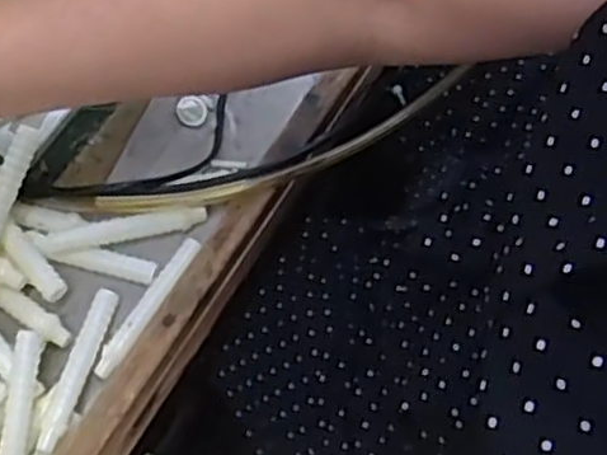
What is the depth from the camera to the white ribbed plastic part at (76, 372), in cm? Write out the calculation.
Edges: (112, 291), (39, 453)
Actual size across the view ~ 10.0 cm
Size in the image = sqrt((112 - 39)**2 + (453 - 291)**2) = 178 px
Focal length ~ 860 px
Distance from the camera = focal length * actual size / size in the image = 860 * 10.0 / 178 = 48.3 cm
